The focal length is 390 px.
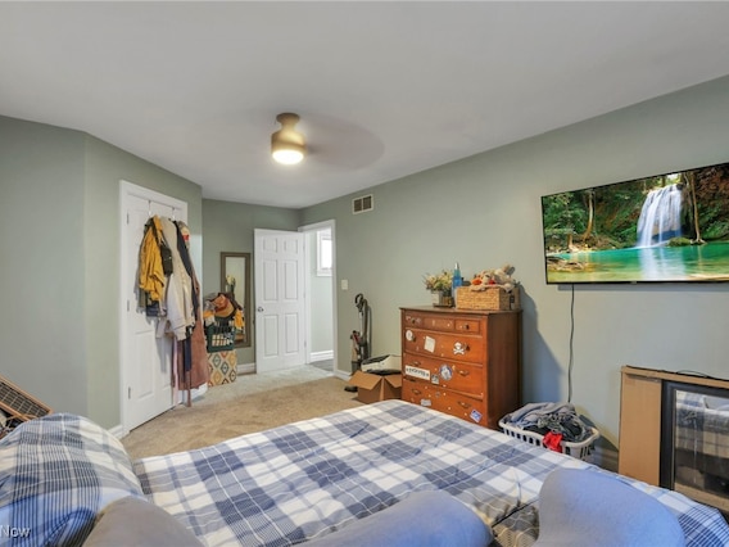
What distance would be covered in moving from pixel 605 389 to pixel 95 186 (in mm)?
4042

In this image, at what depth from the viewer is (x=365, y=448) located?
1.61 m

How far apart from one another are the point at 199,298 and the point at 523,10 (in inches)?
150

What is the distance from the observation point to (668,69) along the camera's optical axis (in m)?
2.09

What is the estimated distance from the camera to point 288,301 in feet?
19.1

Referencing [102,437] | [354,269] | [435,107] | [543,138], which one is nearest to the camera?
[102,437]

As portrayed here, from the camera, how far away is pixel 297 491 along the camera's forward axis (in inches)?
50.5

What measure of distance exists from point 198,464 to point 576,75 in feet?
8.75

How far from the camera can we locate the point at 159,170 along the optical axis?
3821mm

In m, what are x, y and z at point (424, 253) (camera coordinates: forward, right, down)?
(4.00, 0.62, -0.21)

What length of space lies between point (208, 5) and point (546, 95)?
1.93m

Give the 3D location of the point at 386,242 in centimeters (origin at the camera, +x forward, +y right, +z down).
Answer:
(447, 26, -36)

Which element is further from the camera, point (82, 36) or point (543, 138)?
point (543, 138)

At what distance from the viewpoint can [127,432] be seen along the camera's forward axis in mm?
3339

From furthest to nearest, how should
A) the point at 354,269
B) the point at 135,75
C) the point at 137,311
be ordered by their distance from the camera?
the point at 354,269 > the point at 137,311 > the point at 135,75

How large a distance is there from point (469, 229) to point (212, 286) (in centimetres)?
357

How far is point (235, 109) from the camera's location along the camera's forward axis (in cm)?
253

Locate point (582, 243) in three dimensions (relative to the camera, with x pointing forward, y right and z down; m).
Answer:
(2.68, 1.52, -0.21)

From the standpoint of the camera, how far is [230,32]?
1760mm

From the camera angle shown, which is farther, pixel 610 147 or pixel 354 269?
pixel 354 269

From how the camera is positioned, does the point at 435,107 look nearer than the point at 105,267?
Yes

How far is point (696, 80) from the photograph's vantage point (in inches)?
86.5

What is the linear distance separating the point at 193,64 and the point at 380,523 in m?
2.20
